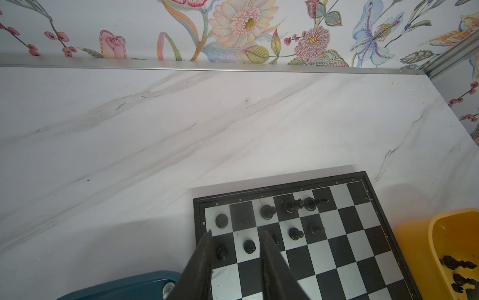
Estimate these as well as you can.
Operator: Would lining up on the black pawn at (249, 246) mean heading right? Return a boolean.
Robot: True
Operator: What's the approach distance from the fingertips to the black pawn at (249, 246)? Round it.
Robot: 9 cm.
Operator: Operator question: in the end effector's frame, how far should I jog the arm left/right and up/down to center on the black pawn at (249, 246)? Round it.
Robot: 2 cm to the right and 13 cm down.
